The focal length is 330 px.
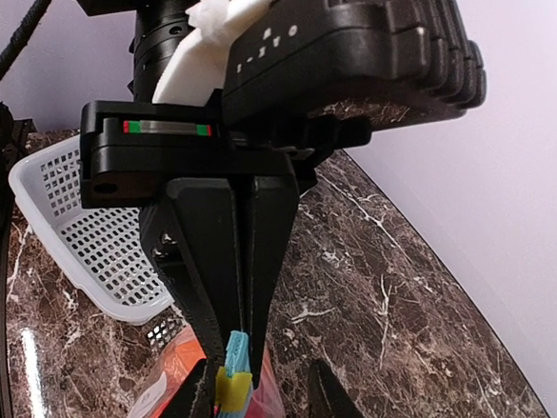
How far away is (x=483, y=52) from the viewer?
19.05 inches

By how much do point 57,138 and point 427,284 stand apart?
2.461 ft

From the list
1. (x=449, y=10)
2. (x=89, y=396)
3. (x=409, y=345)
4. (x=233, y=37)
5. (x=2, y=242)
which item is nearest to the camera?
(x=449, y=10)

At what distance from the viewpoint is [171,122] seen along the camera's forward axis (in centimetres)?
10.0

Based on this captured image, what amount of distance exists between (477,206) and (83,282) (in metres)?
0.63

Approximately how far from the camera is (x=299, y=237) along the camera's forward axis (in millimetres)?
518

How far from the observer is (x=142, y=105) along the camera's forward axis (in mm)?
96

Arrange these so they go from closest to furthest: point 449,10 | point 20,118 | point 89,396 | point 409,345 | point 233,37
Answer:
point 449,10 < point 233,37 < point 89,396 < point 409,345 < point 20,118

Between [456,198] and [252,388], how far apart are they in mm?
609

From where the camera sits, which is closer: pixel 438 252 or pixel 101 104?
pixel 101 104

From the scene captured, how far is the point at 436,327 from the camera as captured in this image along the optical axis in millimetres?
461

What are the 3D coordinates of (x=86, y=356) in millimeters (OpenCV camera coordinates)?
(-200, 156, 277)

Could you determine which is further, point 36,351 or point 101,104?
point 36,351

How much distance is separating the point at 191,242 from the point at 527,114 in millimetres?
597

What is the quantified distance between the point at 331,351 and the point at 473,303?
1.177ft

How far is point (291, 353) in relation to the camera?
36.4cm

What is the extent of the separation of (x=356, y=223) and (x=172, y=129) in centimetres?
52.8

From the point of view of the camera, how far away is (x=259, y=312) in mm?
105

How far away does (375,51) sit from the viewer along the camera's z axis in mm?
38

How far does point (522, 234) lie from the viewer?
1.544 feet

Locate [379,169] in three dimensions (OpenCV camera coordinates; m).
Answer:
(0.239, -0.094, 0.744)

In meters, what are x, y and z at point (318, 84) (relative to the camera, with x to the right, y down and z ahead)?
(0.006, -0.019, 0.046)

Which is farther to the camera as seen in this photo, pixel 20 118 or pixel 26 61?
pixel 20 118
